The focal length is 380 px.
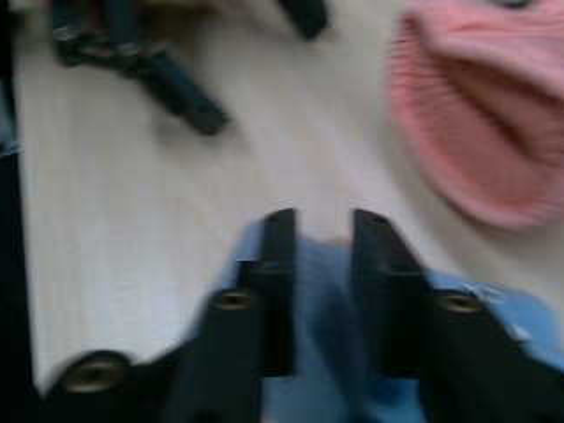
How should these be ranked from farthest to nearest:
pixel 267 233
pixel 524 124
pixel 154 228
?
pixel 154 228, pixel 524 124, pixel 267 233

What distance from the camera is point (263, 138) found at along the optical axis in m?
0.179

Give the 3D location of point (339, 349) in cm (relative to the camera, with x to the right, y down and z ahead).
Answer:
(1.6, 3.8, 10.5)

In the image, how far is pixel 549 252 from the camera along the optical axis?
0.135 meters

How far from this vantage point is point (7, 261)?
25.2 cm

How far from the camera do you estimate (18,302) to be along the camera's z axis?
0.236 meters

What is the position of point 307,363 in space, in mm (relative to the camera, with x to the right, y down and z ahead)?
(7, 41, 104)

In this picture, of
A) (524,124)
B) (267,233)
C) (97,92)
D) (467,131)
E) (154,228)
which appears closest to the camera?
(267,233)

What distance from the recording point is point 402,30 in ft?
0.498

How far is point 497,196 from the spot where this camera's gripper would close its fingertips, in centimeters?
6.2

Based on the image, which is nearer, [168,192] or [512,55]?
[512,55]

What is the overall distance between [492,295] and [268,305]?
0.301 ft

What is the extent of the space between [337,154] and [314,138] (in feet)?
0.046

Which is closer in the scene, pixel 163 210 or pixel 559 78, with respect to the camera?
pixel 559 78

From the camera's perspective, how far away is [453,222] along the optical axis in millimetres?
145

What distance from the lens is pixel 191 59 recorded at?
217 millimetres

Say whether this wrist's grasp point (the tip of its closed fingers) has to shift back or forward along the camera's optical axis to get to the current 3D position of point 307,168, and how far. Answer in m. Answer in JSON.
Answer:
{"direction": "forward", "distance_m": 0.054}

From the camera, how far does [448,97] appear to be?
0.460 ft

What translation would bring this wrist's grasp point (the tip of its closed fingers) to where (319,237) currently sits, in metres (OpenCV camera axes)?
(0.005, 0.004, 0.037)

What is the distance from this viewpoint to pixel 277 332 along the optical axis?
7.6cm

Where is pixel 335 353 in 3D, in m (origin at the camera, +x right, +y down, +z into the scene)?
(0.015, 0.039, 0.104)

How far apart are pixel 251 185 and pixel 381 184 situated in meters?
0.055

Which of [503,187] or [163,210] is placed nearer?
[503,187]

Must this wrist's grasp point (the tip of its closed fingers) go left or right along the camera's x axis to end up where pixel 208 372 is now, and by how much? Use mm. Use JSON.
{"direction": "left", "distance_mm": 20}

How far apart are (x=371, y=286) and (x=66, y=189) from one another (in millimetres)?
158

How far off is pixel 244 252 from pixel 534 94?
0.353 feet

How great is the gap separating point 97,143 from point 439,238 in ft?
0.545
